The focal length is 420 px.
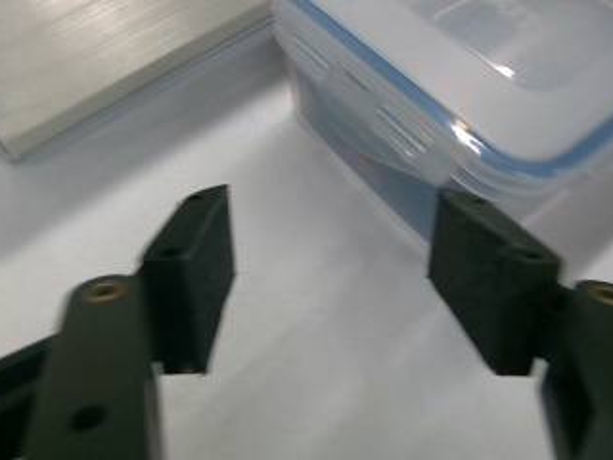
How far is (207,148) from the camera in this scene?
0.196 meters

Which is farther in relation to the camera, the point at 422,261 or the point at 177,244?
the point at 422,261

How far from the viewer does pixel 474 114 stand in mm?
112

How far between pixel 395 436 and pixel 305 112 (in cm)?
13.5

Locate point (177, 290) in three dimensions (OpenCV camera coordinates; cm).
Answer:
(-2.4, 1.1, 7.6)

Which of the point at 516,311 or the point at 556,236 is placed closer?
the point at 516,311

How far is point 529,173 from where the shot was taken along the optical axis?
10.4 centimetres

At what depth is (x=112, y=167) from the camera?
0.633ft

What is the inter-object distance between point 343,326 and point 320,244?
0.035 meters

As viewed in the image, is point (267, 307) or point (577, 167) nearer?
point (577, 167)

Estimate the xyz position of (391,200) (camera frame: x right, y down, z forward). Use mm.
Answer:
(35, -12, 169)

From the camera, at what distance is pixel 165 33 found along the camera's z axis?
0.213 meters

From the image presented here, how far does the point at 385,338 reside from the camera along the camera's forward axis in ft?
0.496

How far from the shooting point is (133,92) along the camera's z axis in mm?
207

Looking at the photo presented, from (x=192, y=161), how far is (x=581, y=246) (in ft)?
0.555

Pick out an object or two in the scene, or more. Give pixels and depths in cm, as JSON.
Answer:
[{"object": "container", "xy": [514, 87], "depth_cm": 11.5}]

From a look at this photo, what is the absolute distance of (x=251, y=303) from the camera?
0.159m

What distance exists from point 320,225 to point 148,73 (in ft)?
0.386
